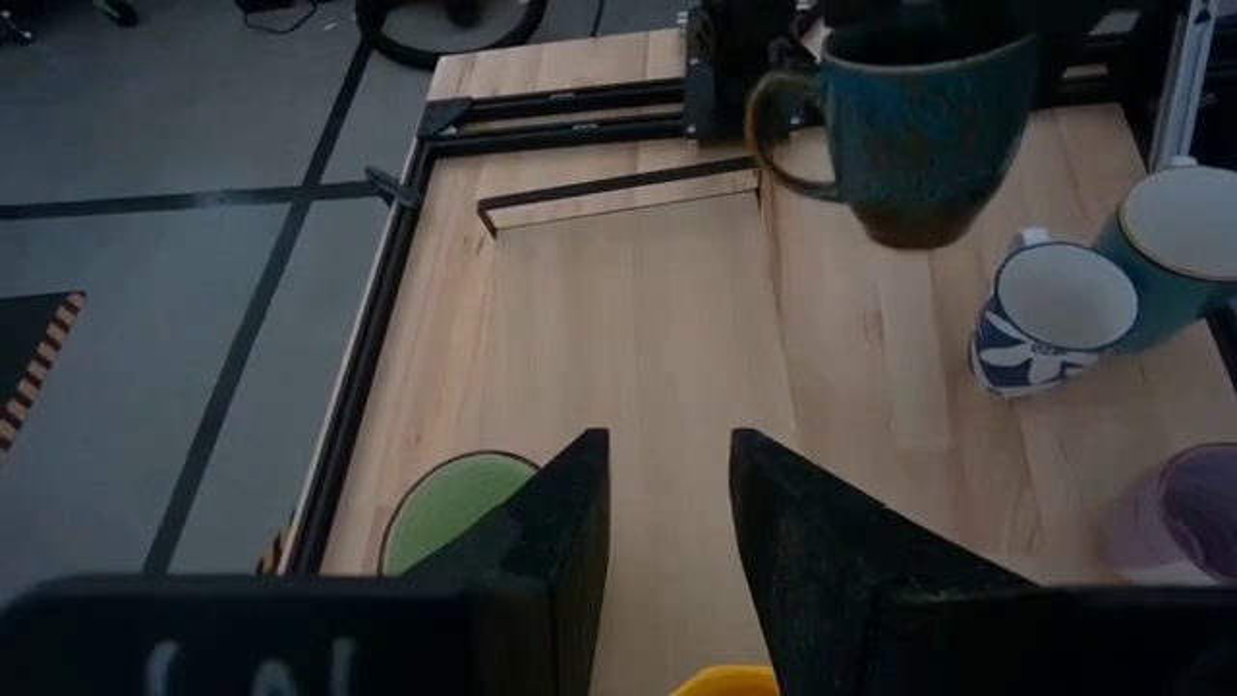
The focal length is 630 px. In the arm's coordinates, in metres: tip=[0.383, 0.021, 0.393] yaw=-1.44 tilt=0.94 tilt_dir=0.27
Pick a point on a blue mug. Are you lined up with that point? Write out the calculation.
Blue mug: at (909, 120)
Where the gripper would land if lowered straight down: (749, 681)
Error right in the picture ~ 0.104 m
Error up in the picture ~ 0.203 m
Picture right, in the arm's axes = (cos(yaw), sin(yaw)) = (cos(-1.44), sin(-1.44)) = (0.130, -0.991)
Picture up, in the arm's axes = (-sin(yaw), cos(yaw)) = (0.991, 0.130)
Move = error right * picture right + error up * picture up = 0.104 * (0.130, -0.991) + 0.203 * (0.991, 0.130) = (0.215, -0.077) m
New position = tip + move = (0.383, 0.021) + (0.215, -0.077) = (0.598, -0.056) m
Length of the move = sqrt(0.215**2 + (-0.077)**2) = 0.228 m
Lined up (within 0.02 m)? 0.228 >= 0.02, so no
